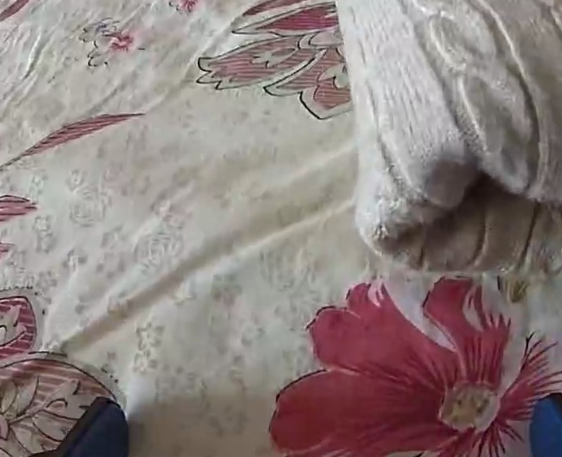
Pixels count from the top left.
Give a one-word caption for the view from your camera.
Bedding
farther from camera: the flowered bedspread @ (94, 193) or point (155, 443)?
The flowered bedspread @ (94, 193)
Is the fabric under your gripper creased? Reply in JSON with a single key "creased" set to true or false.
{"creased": true}
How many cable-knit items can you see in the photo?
Just one
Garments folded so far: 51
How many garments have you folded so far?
51 garments
